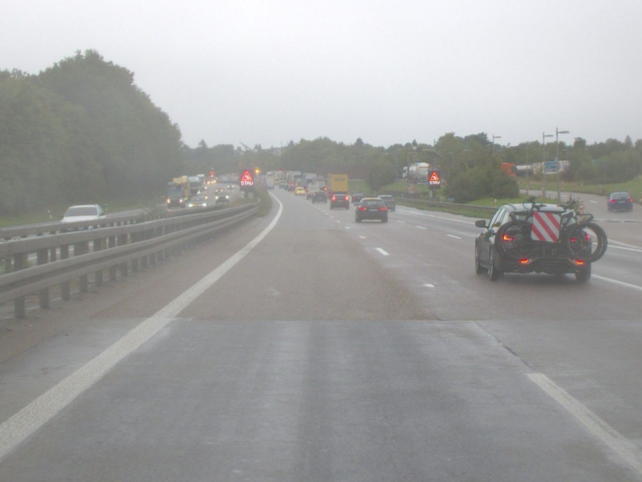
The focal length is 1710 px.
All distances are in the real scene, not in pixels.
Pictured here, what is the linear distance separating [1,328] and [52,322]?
85 cm

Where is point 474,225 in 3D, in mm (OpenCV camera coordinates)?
(2605, -269, 29107)

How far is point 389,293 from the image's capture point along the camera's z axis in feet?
80.2

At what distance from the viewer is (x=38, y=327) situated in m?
18.6

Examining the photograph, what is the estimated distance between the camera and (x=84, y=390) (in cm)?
1304

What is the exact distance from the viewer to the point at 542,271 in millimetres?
29041

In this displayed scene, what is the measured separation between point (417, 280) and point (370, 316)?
780 centimetres

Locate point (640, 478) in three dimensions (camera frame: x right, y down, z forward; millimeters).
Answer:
(1675, 1234, 8980)

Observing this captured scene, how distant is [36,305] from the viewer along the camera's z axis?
70.6 ft

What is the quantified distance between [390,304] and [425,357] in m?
6.84

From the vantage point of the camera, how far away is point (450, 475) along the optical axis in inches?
359

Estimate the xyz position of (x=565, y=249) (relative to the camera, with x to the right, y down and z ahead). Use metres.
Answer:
(4.13, 0.14, 29.00)

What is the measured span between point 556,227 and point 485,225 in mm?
1195

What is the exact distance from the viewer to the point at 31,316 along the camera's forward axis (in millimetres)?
20353

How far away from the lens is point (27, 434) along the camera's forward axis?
10481 millimetres

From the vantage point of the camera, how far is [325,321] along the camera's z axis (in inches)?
756
